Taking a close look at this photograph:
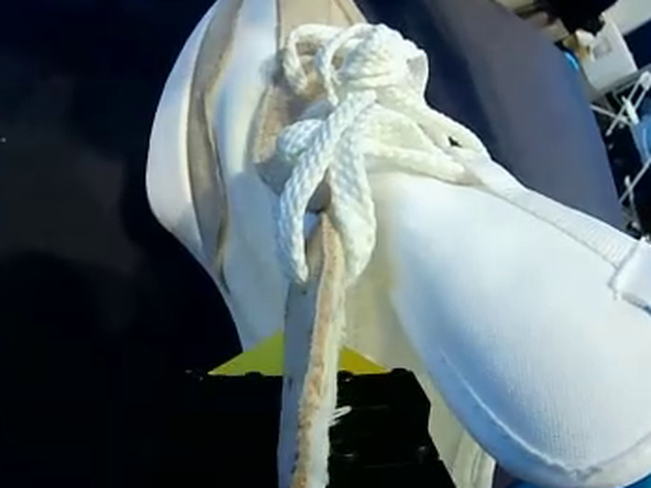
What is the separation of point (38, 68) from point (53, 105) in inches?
1.10

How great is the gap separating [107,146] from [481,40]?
46.4 centimetres

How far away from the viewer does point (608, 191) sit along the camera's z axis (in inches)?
23.65

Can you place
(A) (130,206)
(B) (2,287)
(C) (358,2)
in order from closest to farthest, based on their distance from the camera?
(B) (2,287) < (A) (130,206) < (C) (358,2)

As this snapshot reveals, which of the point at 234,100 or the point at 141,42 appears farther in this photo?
the point at 141,42

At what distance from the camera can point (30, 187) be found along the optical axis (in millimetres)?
154

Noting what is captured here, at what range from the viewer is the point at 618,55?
9.656 ft

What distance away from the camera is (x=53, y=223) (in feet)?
0.521

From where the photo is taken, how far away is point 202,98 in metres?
0.121

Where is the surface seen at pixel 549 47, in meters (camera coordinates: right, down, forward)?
(0.450, -0.363, 0.616)

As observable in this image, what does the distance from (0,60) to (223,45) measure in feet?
0.504

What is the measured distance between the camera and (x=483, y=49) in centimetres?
43.2

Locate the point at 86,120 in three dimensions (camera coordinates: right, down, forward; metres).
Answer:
(-0.127, -0.062, 0.175)

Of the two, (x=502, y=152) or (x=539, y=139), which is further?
(x=539, y=139)

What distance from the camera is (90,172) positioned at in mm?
173

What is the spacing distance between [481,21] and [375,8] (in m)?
0.233

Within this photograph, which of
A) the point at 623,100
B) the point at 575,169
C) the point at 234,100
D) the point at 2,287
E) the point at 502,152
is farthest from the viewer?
the point at 623,100

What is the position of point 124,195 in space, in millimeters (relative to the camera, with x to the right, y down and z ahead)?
(-102, -22, 182)

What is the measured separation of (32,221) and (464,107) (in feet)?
1.232

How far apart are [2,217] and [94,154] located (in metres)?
0.060

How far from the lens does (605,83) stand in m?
3.161

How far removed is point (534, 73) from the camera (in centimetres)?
51.4

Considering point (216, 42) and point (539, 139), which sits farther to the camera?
point (539, 139)
